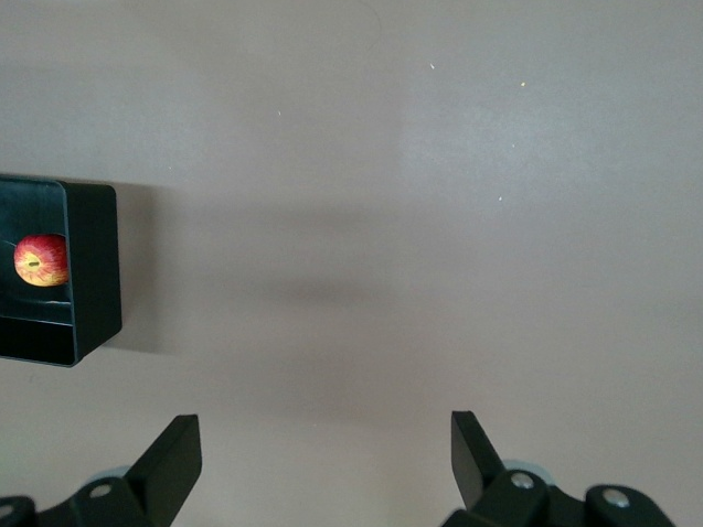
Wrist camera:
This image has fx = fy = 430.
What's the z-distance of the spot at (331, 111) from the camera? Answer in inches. About 21.2 inches.
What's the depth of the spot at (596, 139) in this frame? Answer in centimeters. About 49.8 centimeters.
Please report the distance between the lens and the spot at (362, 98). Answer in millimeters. About 529 millimeters.
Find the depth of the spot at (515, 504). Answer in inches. About 3.7 inches.
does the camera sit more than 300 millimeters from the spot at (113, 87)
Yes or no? Yes.
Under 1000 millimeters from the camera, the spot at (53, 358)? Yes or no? Yes.
